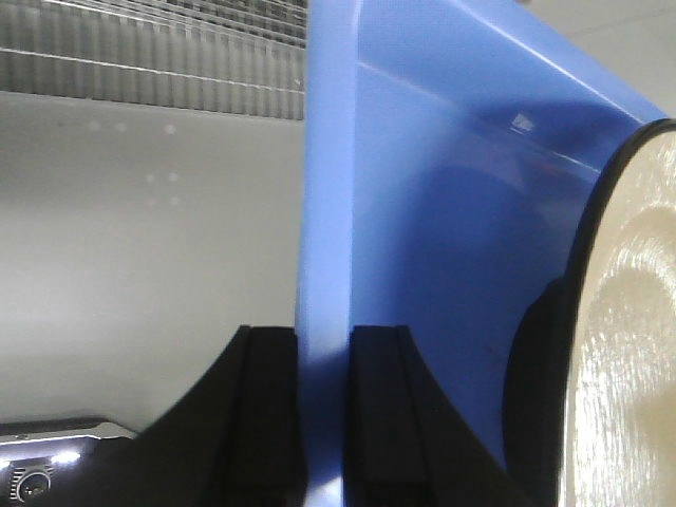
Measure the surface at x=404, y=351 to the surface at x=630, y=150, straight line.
Approximately 122 millimeters.

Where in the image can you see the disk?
x=628, y=338

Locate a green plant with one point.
No green plant in view, so I can't say.

